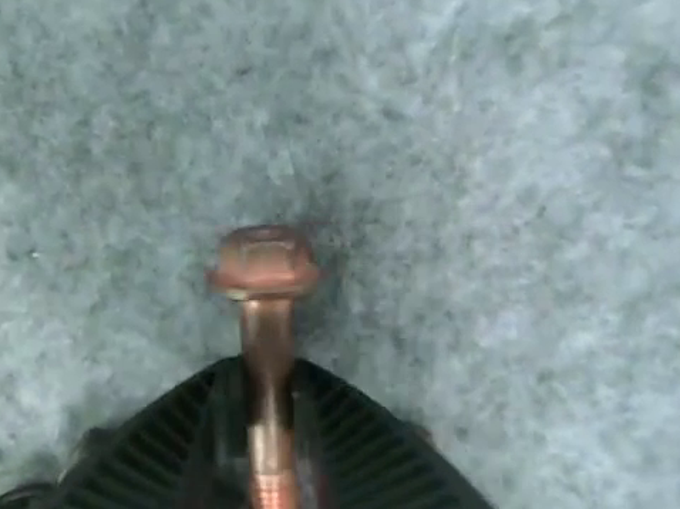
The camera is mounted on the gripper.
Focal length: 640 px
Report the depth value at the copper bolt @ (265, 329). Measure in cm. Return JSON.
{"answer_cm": 11.0}
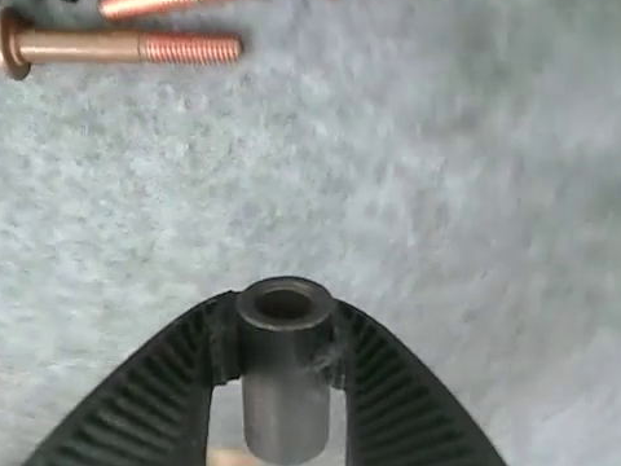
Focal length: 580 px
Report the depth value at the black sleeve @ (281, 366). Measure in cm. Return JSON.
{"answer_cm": 11.8}
